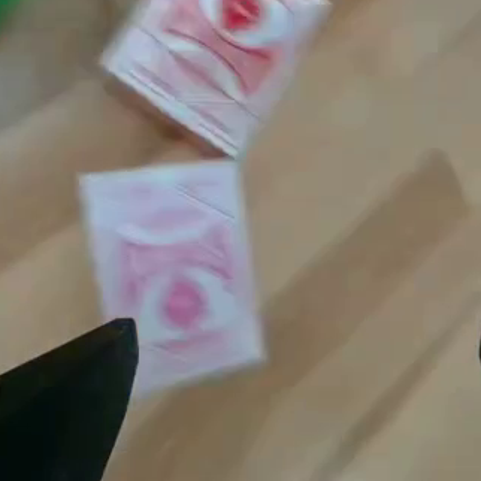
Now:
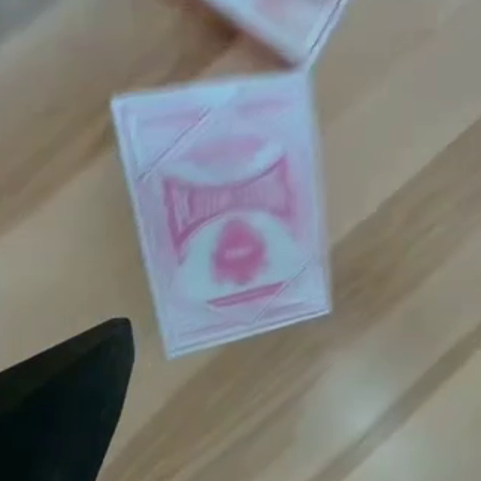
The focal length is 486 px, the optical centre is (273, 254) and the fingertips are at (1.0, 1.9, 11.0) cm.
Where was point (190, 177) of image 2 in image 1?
[143, 238]
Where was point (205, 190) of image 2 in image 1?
[155, 249]
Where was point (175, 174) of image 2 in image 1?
[131, 234]
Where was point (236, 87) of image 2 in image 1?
[181, 170]
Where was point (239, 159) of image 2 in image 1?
[182, 225]
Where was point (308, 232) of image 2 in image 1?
[241, 287]
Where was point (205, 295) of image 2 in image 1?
[156, 338]
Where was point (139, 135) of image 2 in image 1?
[102, 203]
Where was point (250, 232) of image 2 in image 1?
[192, 285]
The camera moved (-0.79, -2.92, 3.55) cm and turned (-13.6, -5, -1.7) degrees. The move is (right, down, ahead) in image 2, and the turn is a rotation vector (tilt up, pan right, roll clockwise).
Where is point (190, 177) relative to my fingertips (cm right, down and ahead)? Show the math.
In image 1: (143, 238)
Lens distortion: small
Corrected for the turn = (143, 238) rotated by (13.6, 5, 1.7) degrees = (186, 117)
Disparity in y = 117 - 177 = -60 px
Pixels from centre = 117 - 254 = -137 px
Depth = (focal length * move down - pixels from centre * move ahead) / disparity = (486 * (-2.92) - (-137) * 3.55) / (-60) = (-1419.12 - (-486.35)) / (-60) = -932.77 / (-60) = 15.5 cm
Right of the camera = (x - centre x) * depth / focal length = (190 - 273) * 15.5 / 486 = -2.6 cm
Down from the camera = (y - centre y) * depth / focal length = (177 - 254) * 15.5 / 486 = -2.5 cm
From the fingertips = (right, down, depth) - fingertips = (-2.6, -2.5, 15.5) - (1.0, 1.9, 11.0) = (-3.6, -4.4, 4.5) cm
Would closing now pinch that exact spot? no
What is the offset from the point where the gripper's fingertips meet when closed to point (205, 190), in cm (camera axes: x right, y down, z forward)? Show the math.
In image 1: (155, 249)
Lens distortion: small
Corrected for the turn = (155, 249) rotated by (13.6, 5, 1.7) degrees = (198, 129)
Disparity in y = 129 - 190 = -61 px
Pixels from centre = 129 - 254 = -125 px
Depth = (focal length * move down - pixels from centre * move ahead) / disparity = (486 * (-2.92) - (-125) * 3.55) / (-61) = (-1419.12 - (-443.75)) / (-61) = -975.37 / (-61) = 16.0 cm
Right of the camera = (x - centre x) * depth / focal length = (205 - 273) * 16.0 / 486 = -2.2 cm
Down from the camera = (y - centre y) * depth / focal length = (190 - 254) * 16.0 / 486 = -2.1 cm
From the fingertips = (right, down, depth) - fingertips = (-2.2, -2.1, 16.0) - (1.0, 1.9, 11.0) = (-3.2, -4.0, 5.0) cm
Would closing now pinch that exact spot? no
